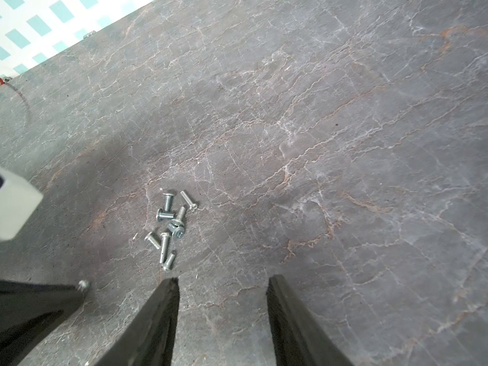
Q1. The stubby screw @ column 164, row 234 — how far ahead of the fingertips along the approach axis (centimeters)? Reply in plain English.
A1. The forward offset of the stubby screw @ column 164, row 234 from the gripper's fingertips along the gripper's pointing direction is 7.6 cm.

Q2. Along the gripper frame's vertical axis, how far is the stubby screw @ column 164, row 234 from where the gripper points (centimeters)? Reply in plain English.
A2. For the arm to point straight at the stubby screw @ column 164, row 234, its up/down shift in the gripper's frame is 3.3 cm down.

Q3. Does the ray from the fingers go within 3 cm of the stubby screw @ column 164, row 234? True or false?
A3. false

